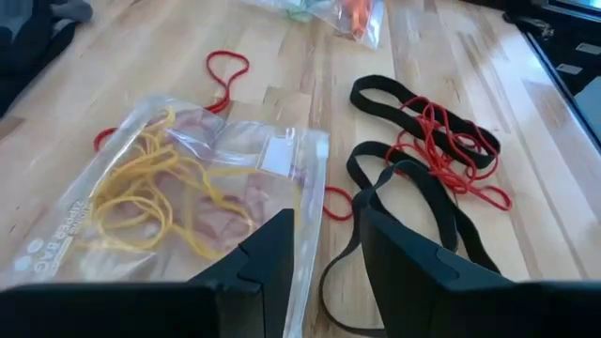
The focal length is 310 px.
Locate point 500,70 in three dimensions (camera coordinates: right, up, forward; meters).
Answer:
(0.263, 0.133, 0.399)

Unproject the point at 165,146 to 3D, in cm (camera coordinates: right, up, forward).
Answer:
(-10.4, 1.9, 23.1)

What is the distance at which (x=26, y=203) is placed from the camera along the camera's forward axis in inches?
7.37

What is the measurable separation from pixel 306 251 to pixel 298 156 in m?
0.081

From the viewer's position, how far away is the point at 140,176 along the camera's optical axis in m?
0.212

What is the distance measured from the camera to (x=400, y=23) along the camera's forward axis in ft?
1.409

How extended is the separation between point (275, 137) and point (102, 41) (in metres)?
0.199

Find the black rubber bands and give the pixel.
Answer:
(412, 188)

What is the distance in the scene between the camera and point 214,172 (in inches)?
8.88

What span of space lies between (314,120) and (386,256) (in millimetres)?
208

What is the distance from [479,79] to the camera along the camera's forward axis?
37.6 centimetres

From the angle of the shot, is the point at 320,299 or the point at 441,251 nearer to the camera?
the point at 441,251

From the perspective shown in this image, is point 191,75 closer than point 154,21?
Yes

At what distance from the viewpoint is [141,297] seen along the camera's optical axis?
0.110ft

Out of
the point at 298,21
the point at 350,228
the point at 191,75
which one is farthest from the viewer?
the point at 298,21

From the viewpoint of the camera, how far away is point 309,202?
0.223m

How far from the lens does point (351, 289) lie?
19.0 centimetres

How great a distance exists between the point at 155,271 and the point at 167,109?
5.44 inches
